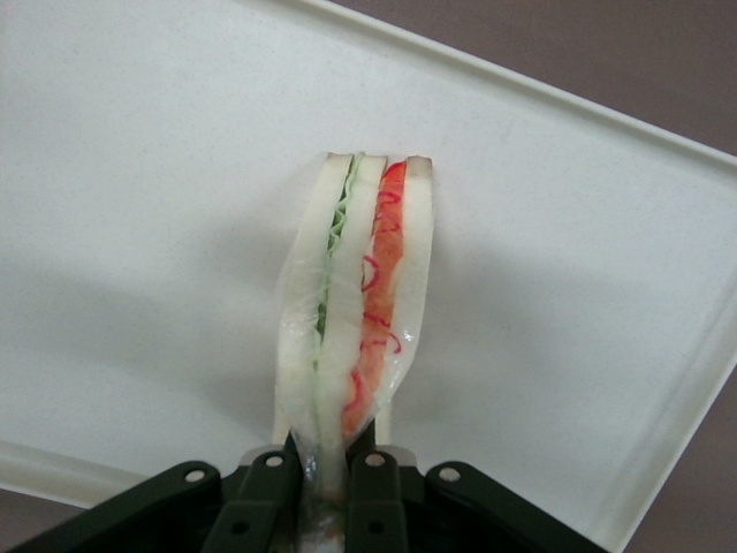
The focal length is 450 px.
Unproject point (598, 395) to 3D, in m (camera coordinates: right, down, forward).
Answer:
(0.119, 0.059, 0.233)

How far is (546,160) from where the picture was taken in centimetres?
20.0

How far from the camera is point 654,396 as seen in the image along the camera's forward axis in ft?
0.77

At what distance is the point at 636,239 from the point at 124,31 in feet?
0.80

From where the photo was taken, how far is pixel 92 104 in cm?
19.1

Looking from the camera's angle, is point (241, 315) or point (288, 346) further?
point (241, 315)

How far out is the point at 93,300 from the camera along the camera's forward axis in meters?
0.21

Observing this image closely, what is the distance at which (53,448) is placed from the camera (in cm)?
23.7

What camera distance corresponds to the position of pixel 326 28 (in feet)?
0.61

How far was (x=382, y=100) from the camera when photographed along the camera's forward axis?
0.19m

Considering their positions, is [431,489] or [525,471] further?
[525,471]

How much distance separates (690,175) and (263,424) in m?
0.24

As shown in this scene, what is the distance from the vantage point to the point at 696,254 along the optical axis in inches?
8.38

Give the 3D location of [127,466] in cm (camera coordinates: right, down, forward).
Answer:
(-13.3, 9.9, 24.1)

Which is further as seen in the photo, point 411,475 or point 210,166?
point 210,166

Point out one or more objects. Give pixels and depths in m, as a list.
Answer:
- tray (139, 209): 0.204 m
- sandwich (356, 311): 0.141 m

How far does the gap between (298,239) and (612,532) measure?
25.0 cm

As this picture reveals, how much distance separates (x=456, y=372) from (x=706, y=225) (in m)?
0.14
